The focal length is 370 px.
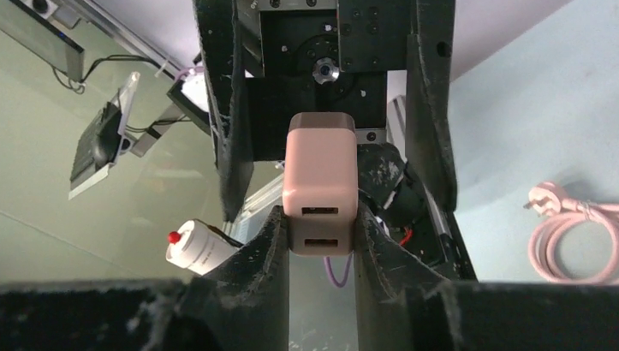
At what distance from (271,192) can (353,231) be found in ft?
2.673

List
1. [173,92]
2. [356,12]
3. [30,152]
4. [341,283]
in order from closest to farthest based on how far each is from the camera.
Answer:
[356,12] < [173,92] < [341,283] < [30,152]

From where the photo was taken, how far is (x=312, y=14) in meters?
0.208

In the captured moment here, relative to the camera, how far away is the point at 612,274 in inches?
12.84

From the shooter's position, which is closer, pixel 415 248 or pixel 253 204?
pixel 415 248

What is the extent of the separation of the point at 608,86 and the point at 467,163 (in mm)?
194

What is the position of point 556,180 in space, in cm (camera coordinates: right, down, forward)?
(29.2, 0.6, 42.0)

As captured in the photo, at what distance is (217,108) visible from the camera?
0.554 ft

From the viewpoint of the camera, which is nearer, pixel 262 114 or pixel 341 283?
pixel 262 114

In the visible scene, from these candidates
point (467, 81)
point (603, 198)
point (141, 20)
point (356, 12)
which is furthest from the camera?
point (141, 20)

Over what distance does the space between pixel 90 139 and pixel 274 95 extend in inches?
25.76

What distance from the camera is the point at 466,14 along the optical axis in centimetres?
64.8

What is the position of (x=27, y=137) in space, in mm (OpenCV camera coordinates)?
(-613, -84, 822)

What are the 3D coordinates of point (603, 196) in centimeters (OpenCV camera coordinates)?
(31.1, 2.2, 37.3)

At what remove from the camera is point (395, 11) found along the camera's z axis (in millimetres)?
196

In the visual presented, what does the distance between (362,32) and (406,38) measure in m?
0.025

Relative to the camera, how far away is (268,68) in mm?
217

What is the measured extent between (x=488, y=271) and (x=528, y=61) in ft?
1.157

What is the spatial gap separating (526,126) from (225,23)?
461 millimetres

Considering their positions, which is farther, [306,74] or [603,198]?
[603,198]

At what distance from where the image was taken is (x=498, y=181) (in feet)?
1.565

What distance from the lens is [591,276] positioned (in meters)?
0.340

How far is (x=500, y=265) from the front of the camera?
41.2cm
